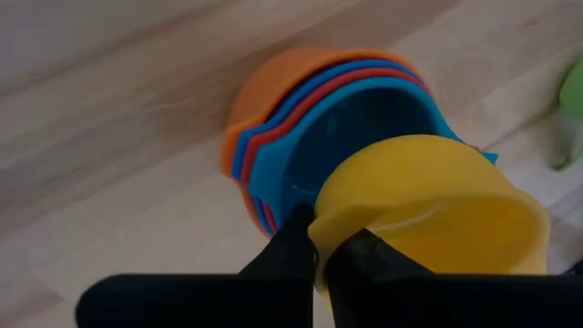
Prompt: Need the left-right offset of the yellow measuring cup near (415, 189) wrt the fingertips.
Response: It comes to 2.6 centimeters to the right.

